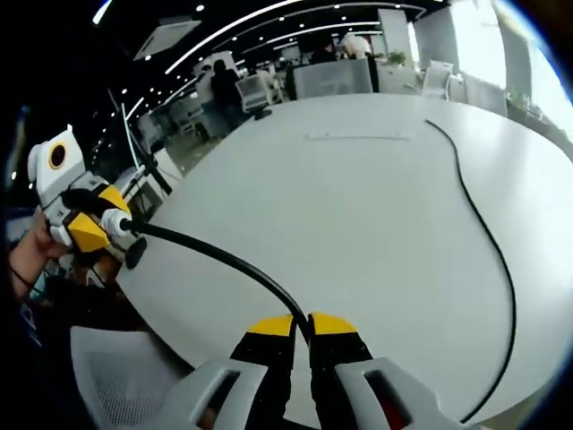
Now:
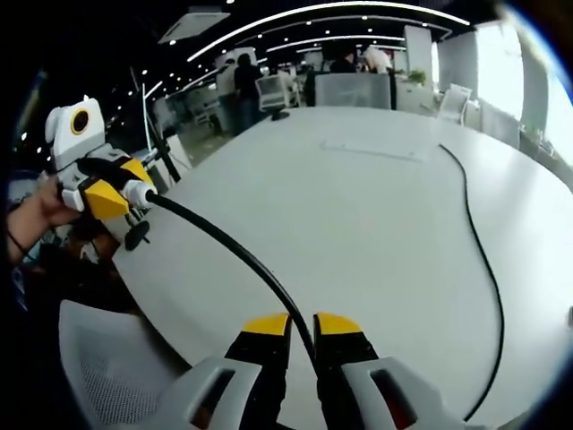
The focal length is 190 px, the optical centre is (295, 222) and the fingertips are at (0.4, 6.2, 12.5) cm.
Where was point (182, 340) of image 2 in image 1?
[189, 350]
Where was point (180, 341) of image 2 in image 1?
[188, 351]
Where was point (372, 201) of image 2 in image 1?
[362, 185]
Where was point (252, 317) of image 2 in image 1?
[258, 319]
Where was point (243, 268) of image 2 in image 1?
[241, 276]
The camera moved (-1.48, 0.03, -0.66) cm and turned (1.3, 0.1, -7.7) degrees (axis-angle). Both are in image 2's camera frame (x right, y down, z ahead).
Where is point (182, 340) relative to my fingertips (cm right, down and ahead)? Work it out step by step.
Match in image 1: (189, 350)
Lens distortion: too large to triangulate
Depth by eye ≈ 19.7 cm
Right of the camera ≈ -16.2 cm
Down from the camera ≈ 16.9 cm
Offset = (right, down, depth) - fingertips = (-16.2, 16.9, 19.7) - (0.4, 6.2, 12.5) = (-16.6, 10.7, 7.2) cm
Is that point where the fingertips would close? no
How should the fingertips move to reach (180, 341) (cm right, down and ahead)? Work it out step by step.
Match in image 1: (188, 351)
Lens distortion: too large to triangulate
Depth by eye ≈ 19.5 cm
Right of the camera ≈ -16.4 cm
Down from the camera ≈ 17.0 cm
Offset = (right, down, depth) - fingertips = (-16.4, 17.0, 19.5) - (0.4, 6.2, 12.5) = (-16.8, 10.8, 7.0) cm
Is that point where the fingertips would close? no
